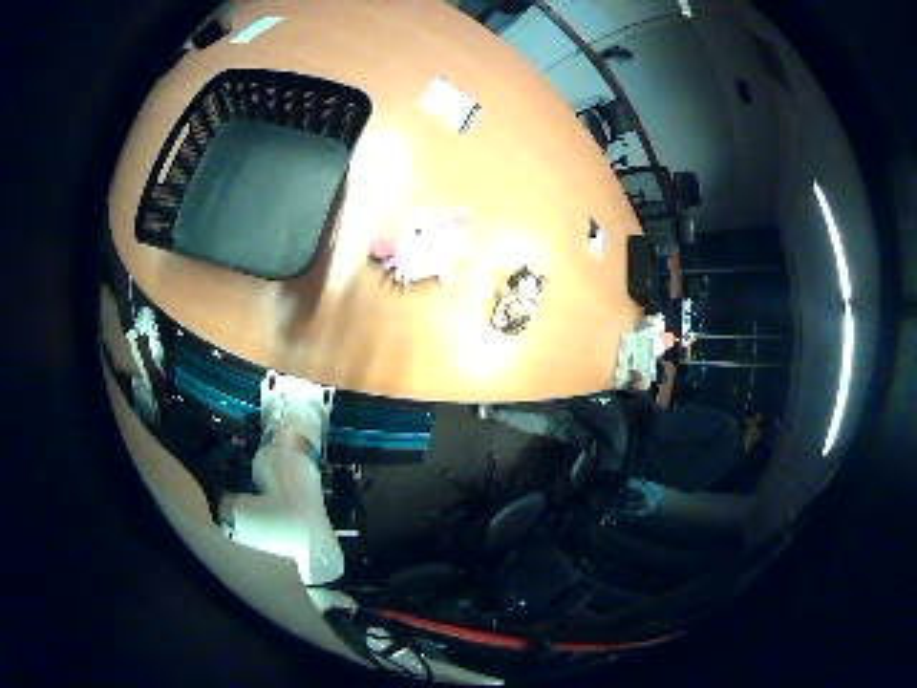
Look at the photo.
Measure the dark patterned toy located at (517, 299) for me, longest side. Report lengths in cm.
Answer:
around 16.3 cm
For my lab report, what is the width of the dark patterned toy located at (517, 299) in cm?
Answer:
around 8.2 cm
From this vantage point, how far off is the pink-and-white toy located at (416, 247) in cm?
Answer:
around 32.4 cm
Measure the dark patterned toy located at (517, 299) to the orange table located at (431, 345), straight line. Report lengths in cm.
Answer:
around 22.3 cm
Is it the orange table or the dark patterned toy located at (517, 299) that's farther from the camera?
Answer:
the dark patterned toy
